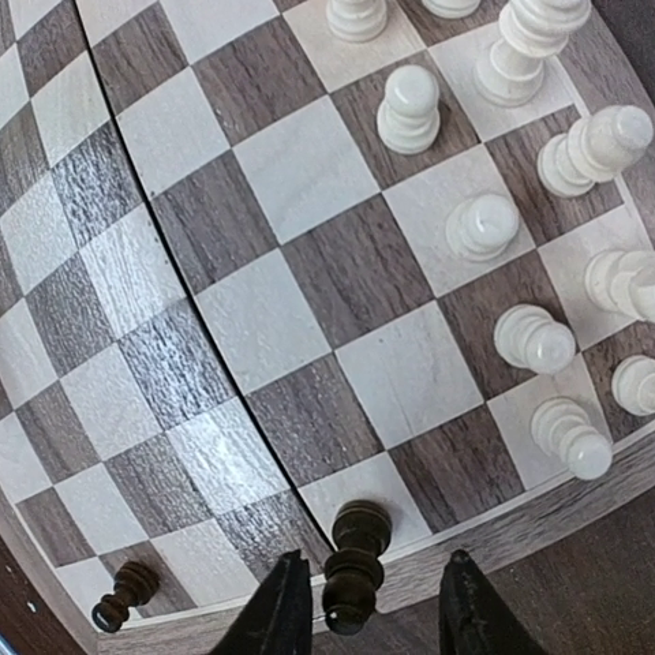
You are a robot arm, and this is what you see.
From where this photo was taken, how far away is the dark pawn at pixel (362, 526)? 4.5 inches
